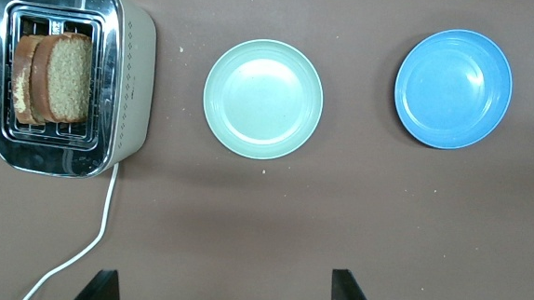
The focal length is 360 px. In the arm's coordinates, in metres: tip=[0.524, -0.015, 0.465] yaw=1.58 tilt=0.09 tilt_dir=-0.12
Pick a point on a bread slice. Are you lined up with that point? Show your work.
Bread slice: pixel (61, 67)
Spot straight below the gripper: (246, 129)
Gap right in the image ≈ -0.206 m
Gap up in the image ≈ 0.103 m
Image right, in the arm's axes = (cos(yaw), sin(yaw)) = (cos(1.58), sin(1.58)) = (-0.009, 1.000)
Image up, in the arm's axes = (-sin(yaw), cos(yaw)) = (-1.000, -0.009)
Move = gap right * image right + gap up * image up = -0.206 * (-0.009, 1.000) + 0.103 * (-1.000, -0.009) = (-0.101, -0.207) m
Goal = tip + move = (0.524, -0.015) + (-0.101, -0.207) = (0.423, -0.222) m
Length of the move = sqrt((-0.101)^2 + (-0.207)^2) = 0.230 m
Lined up (within 0.02 m)? 0.230 >= 0.02, so no
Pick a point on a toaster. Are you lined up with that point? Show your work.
Toaster: pixel (57, 1)
Spot straight below the gripper: (246, 129)
Gap right in the image ≈ -0.217 m
Gap up in the image ≈ 0.181 m
Image right, in the arm's axes = (cos(yaw), sin(yaw)) = (cos(1.58), sin(1.58)) = (-0.009, 1.000)
Image up, in the arm's axes = (-sin(yaw), cos(yaw)) = (-1.000, -0.009)
Move = gap right * image right + gap up * image up = -0.217 * (-0.009, 1.000) + 0.181 * (-1.000, -0.009) = (-0.179, -0.219) m
Goal = tip + move = (0.524, -0.015) + (-0.179, -0.219) = (0.345, -0.234) m
Length of the move = sqrt((-0.179)^2 + (-0.219)^2) = 0.283 m
Lined up (within 0.02 m)? 0.283 >= 0.02, so no
